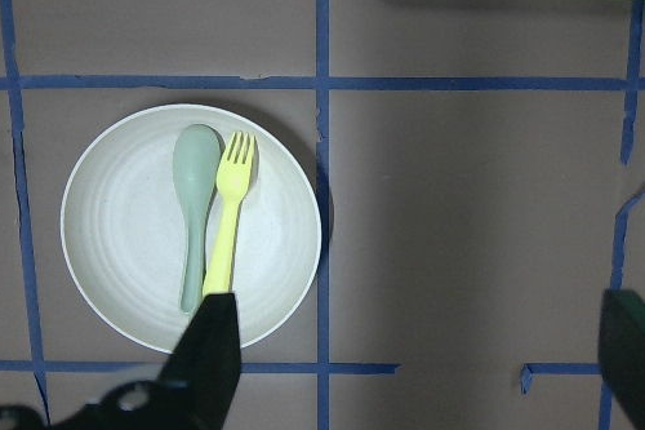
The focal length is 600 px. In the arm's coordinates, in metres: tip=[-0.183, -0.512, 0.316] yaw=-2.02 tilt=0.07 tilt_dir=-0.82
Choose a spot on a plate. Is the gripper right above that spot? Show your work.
Plate: at (121, 220)
Spot straight below the gripper: (389, 151)
Error right in the picture ≈ -0.214 m
Error up in the picture ≈ -0.051 m
Picture right, in the arm's axes = (cos(yaw), sin(yaw)) = (cos(-2.02), sin(-2.02)) = (-0.434, -0.901)
Picture up, in the arm's axes = (-sin(yaw), cos(yaw)) = (0.901, -0.434)
Move = error right × picture right + error up × picture up = -0.214 × (-0.434, -0.901) + (-0.051) × (0.901, -0.434) = (0.047, 0.215) m
New position = tip + move = (-0.183, -0.512) + (0.047, 0.215) = (-0.136, -0.297) m
Distance to move = √(0.047² + 0.215²) = 0.220 m
Lined up (within 0.02 m)? 0.220 ≥ 0.02, so no
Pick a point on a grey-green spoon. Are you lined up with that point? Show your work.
Grey-green spoon: at (196, 159)
Spot straight below the gripper: (389, 151)
Error right in the picture ≈ -0.146 m
Error up in the picture ≈ -0.001 m
Picture right, in the arm's axes = (cos(yaw), sin(yaw)) = (cos(-2.02), sin(-2.02)) = (-0.434, -0.901)
Picture up, in the arm's axes = (-sin(yaw), cos(yaw)) = (0.901, -0.434)
Move = error right × picture right + error up × picture up = -0.146 × (-0.434, -0.901) + (-0.001) × (0.901, -0.434) = (0.062, 0.132) m
New position = tip + move = (-0.183, -0.512) + (0.062, 0.132) = (-0.121, -0.380) m
Distance to move = √(0.062² + 0.132²) = 0.146 m
Lined up (within 0.02 m)? 0.146 ≥ 0.02, so no
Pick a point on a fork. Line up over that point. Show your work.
Fork: at (239, 155)
Spot straight below the gripper: (389, 151)
Error right in the picture ≈ -0.114 m
Error up in the picture ≈ 0.002 m
Picture right, in the arm's axes = (cos(yaw), sin(yaw)) = (cos(-2.02), sin(-2.02)) = (-0.434, -0.901)
Picture up, in the arm's axes = (-sin(yaw), cos(yaw)) = (0.901, -0.434)
Move = error right × picture right + error up × picture up = -0.114 × (-0.434, -0.901) + 0.002 × (0.901, -0.434) = (0.051, 0.102) m
New position = tip + move = (-0.183, -0.512) + (0.051, 0.102) = (-0.132, -0.410) m
Distance to move = √(0.051² + 0.102²) = 0.114 m
Lined up before the move (within 0.02 m)? 0.114 ≥ 0.02, so no
